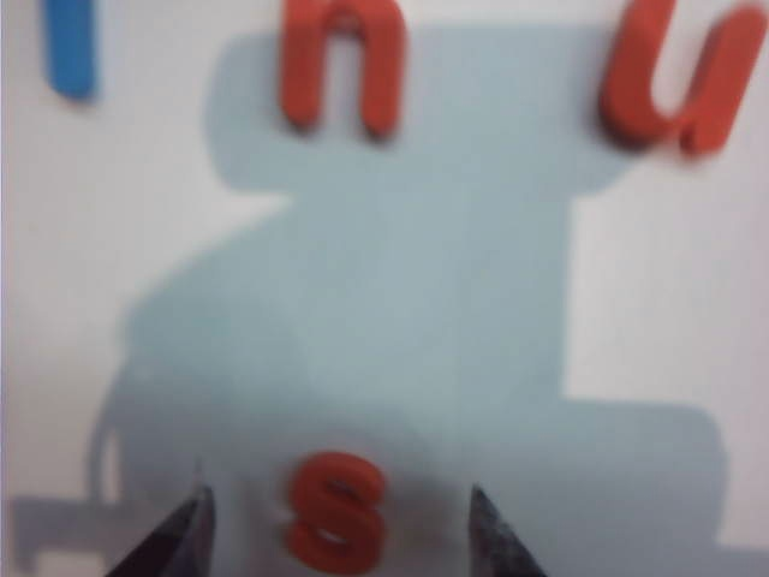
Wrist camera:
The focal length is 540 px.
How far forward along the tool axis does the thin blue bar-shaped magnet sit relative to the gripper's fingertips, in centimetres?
about 4.6 cm
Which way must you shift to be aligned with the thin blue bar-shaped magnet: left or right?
left
